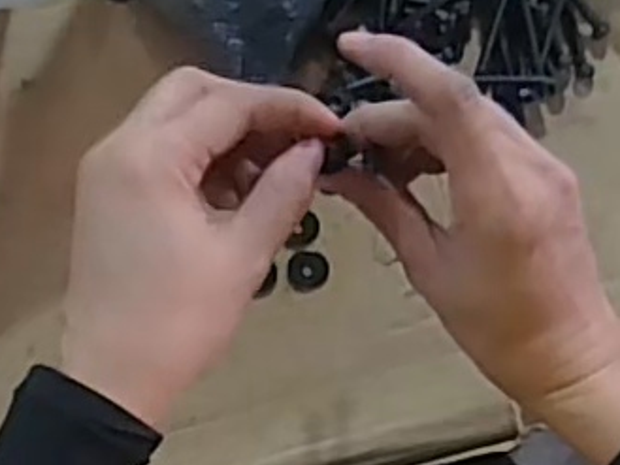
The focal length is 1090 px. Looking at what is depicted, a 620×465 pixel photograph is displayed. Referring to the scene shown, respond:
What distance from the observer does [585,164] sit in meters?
0.572

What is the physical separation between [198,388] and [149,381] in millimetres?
193

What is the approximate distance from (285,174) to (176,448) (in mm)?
207

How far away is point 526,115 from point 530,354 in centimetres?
20.1

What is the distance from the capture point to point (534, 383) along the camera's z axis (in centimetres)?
41.0

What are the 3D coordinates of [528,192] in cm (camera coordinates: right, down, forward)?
(7.7, -1.4, 38.5)

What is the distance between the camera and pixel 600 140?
1.877 ft

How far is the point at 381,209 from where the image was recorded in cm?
42.5

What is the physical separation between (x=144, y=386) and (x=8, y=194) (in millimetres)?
246

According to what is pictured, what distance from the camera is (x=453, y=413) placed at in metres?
0.550

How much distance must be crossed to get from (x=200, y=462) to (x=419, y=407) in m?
0.115

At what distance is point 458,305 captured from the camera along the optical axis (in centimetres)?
41.3

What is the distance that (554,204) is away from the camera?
15.36 inches

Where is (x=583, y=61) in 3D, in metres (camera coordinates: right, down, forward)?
(0.143, -0.089, 0.575)

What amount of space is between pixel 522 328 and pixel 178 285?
0.419 feet

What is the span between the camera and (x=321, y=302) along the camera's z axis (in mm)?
566

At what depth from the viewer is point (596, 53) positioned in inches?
22.76

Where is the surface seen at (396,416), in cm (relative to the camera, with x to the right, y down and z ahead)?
(4.4, 9.4, 55.4)
